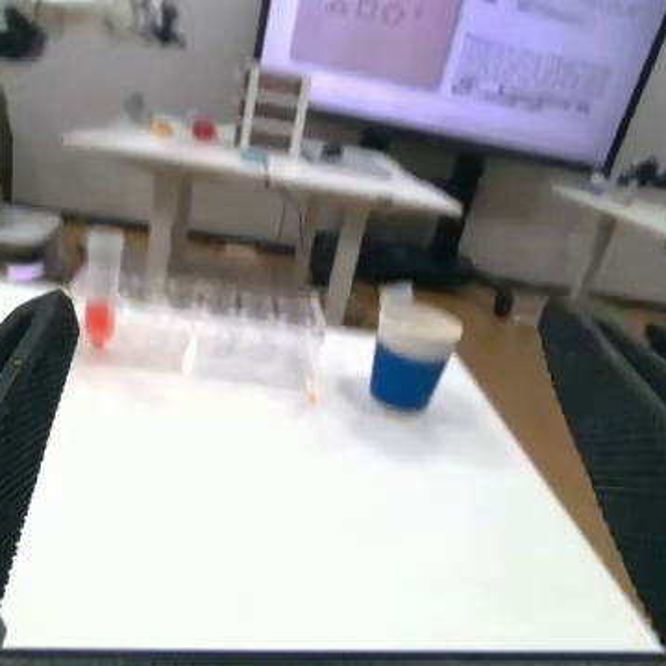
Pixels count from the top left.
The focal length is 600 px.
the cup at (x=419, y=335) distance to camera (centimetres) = 53.6
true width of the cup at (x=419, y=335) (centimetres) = 6.6
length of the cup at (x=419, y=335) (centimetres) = 10.7
